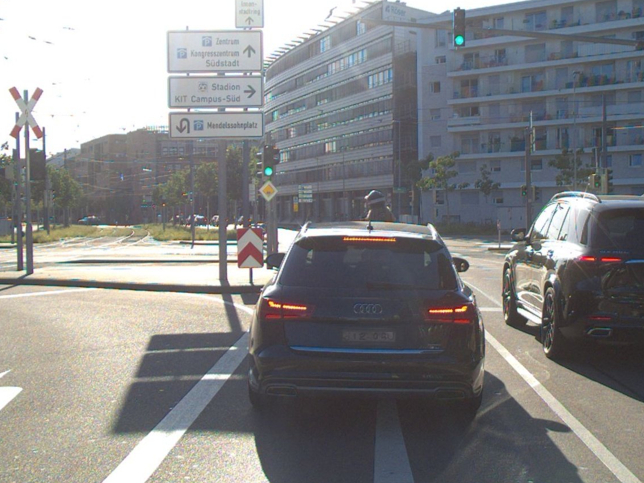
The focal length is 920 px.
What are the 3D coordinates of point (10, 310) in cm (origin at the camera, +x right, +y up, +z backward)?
(-510, -108, -1562)

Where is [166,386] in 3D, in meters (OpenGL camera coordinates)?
(-1.38, -1.23, -8.39)

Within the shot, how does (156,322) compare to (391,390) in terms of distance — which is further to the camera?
(156,322)

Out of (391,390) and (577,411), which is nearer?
(391,390)

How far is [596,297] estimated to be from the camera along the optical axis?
29.9 ft

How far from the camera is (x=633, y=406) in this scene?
749cm

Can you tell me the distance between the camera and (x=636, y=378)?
28.9ft

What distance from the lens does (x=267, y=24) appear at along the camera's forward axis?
64.9 ft

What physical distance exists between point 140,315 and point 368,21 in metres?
9.70

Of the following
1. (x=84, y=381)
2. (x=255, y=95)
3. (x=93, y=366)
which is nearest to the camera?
(x=84, y=381)

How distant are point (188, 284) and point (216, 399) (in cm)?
1090

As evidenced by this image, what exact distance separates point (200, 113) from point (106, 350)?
30.2 feet

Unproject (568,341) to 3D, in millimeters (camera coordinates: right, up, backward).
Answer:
(2620, -1018, -9648)

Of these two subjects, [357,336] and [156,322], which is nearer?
[357,336]

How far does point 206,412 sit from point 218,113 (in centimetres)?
1271

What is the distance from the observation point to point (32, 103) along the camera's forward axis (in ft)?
77.6

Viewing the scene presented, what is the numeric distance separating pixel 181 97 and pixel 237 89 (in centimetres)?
118

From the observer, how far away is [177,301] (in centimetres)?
1642

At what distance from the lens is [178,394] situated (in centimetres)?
810

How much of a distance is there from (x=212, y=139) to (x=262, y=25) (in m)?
2.48

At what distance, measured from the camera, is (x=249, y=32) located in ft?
63.3

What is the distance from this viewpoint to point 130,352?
10.7m

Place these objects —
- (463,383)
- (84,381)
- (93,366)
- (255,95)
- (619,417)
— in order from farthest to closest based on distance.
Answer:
(255,95) → (93,366) → (84,381) → (619,417) → (463,383)
